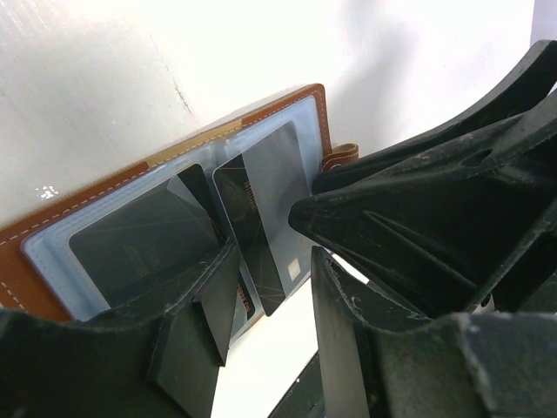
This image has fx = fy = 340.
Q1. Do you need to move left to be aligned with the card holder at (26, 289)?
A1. yes

